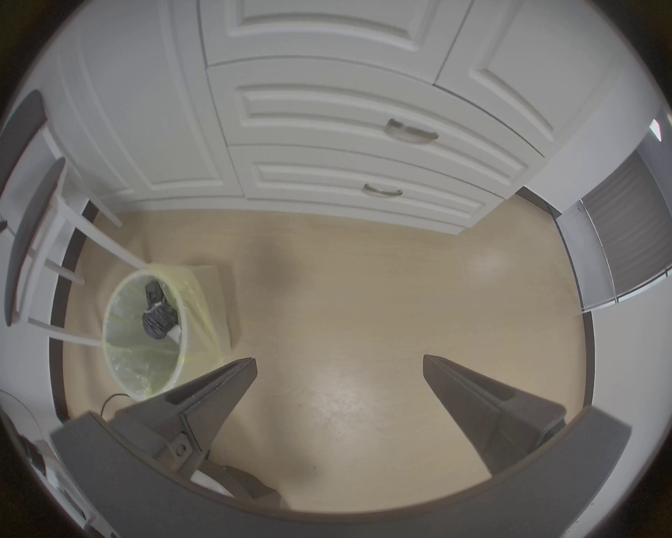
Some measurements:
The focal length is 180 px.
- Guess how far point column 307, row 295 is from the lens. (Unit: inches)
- roughly 19.8 inches
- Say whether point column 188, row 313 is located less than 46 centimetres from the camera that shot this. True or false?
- true
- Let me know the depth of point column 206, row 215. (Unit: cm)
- roughly 55.0 centimetres
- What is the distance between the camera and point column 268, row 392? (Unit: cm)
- roughly 39.5 centimetres
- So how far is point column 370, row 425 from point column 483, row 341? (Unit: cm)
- roughly 48.7 centimetres
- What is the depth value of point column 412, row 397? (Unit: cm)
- roughly 43.0 centimetres
